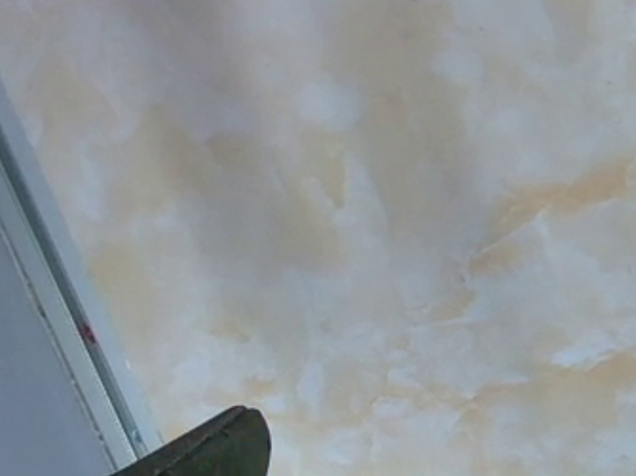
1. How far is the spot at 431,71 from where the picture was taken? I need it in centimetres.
Its depth is about 21.1 cm.
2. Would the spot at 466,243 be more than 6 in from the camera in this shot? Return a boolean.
true
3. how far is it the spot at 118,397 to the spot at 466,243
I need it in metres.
That's roughly 0.140 m.
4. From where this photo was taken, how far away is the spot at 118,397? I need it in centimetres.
29.4 cm or so.
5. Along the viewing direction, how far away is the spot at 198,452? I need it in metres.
Somewhere near 0.121 m.
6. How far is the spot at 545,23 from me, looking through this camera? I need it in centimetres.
It's 19.8 cm away.
